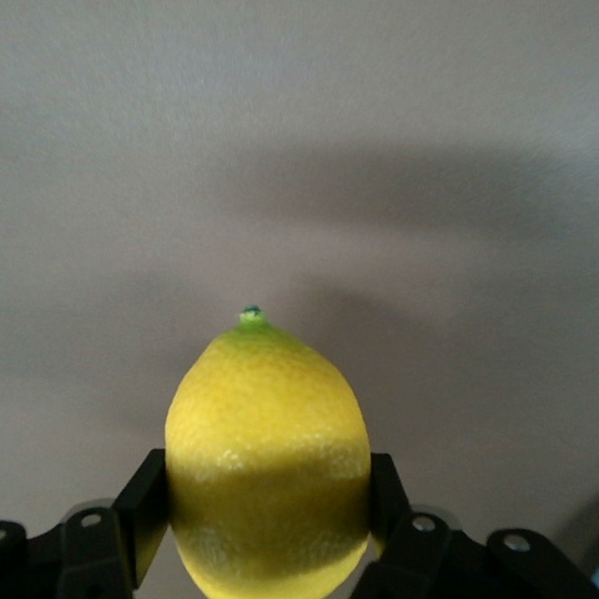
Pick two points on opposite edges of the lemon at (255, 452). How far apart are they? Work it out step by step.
Real size ≈ 6.1 cm
Opposite edges: (166, 452), (368, 452)
Size in pixels = 368 - 166 = 202 px
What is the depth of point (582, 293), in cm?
22.4
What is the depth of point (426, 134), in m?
0.203
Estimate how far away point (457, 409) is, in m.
0.244
